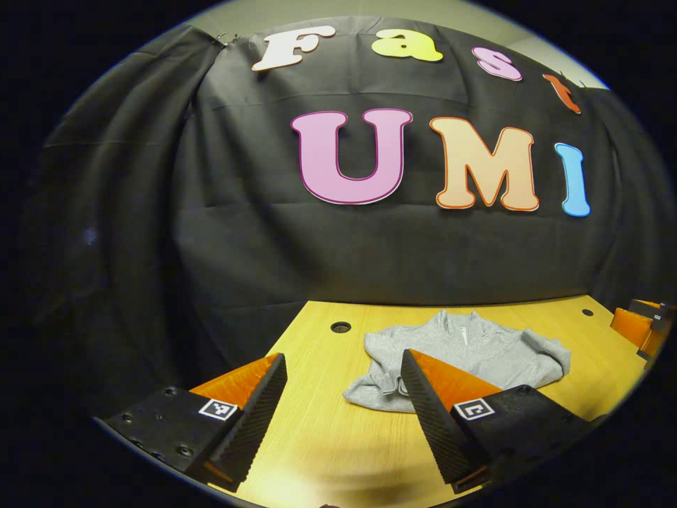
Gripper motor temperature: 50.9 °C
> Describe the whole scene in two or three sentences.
A light wooden table stands in front of a black curtain, with a rumpled grey garment lying on it. Colourful cut-out letters on the curtain spell "Fast UMI". Two black and orange gripper fingers with square markers reach in from the bottom, and part of another orange and black object shows at the right edge.
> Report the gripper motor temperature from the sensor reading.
The gripper motor temperature is 50.9 °C.
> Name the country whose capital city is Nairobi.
Kenya
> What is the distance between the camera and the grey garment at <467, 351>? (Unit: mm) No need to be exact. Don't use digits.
three hundred seventy-five millimetres
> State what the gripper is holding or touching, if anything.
The gripper's fingers are open and it doesn't appear to be holding anything.
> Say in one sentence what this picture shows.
A wide-angle gripper camera looks over a wooden table with a crumpled grey garment on it, in front of a black curtain bearing colourful letters.
